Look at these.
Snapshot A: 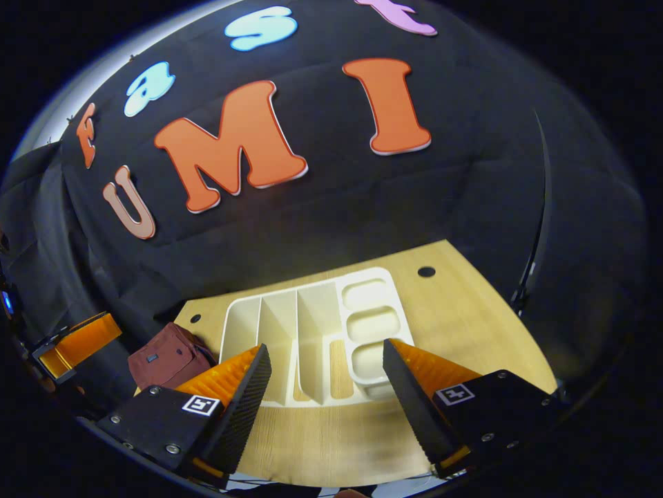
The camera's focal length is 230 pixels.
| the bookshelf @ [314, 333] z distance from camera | 463 mm. |
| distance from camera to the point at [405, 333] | 303 mm. |
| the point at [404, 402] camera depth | 86 mm. |
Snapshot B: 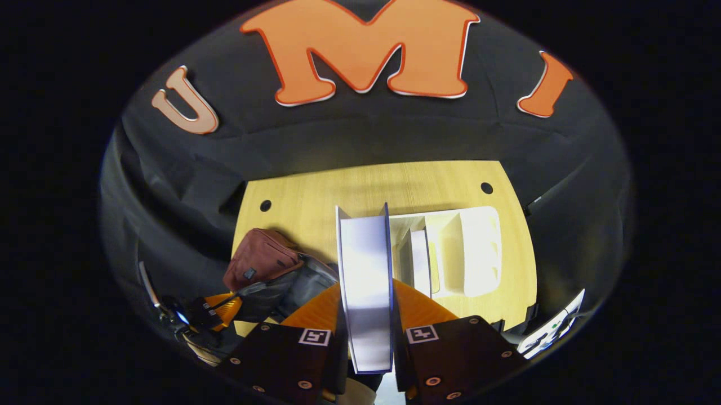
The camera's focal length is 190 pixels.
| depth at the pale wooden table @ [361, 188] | 628 mm. |
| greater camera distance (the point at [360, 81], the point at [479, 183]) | The point at [479, 183]. |
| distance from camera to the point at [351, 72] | 234 mm. |
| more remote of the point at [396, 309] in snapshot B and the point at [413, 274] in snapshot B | The point at [413, 274] in snapshot B. |
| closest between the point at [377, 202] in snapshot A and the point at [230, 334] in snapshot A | The point at [230, 334] in snapshot A. |
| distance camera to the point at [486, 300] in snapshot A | 446 mm. |
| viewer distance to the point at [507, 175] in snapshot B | 612 mm. |
